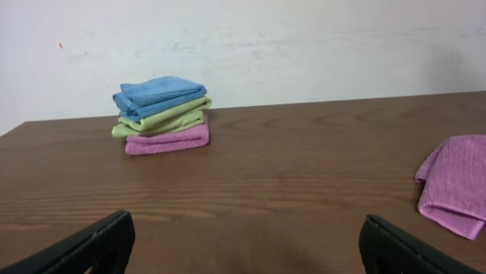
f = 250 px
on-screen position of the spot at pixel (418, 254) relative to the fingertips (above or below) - Below
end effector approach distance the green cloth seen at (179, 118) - 37.7 cm
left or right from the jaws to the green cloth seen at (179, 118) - Left
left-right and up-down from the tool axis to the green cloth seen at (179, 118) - 12.8 cm to the left, 10.6 cm down
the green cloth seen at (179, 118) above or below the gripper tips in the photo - Above
